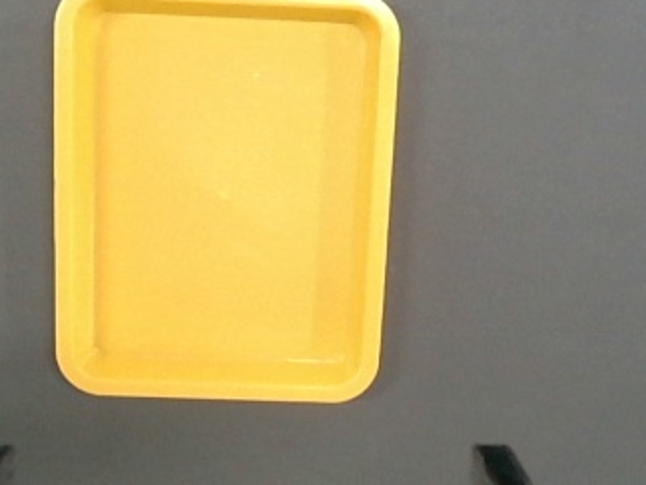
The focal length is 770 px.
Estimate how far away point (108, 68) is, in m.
0.622
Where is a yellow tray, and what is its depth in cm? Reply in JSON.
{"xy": [226, 220], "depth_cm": 64.5}
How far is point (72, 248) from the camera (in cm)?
62.7
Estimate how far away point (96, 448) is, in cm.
67.8
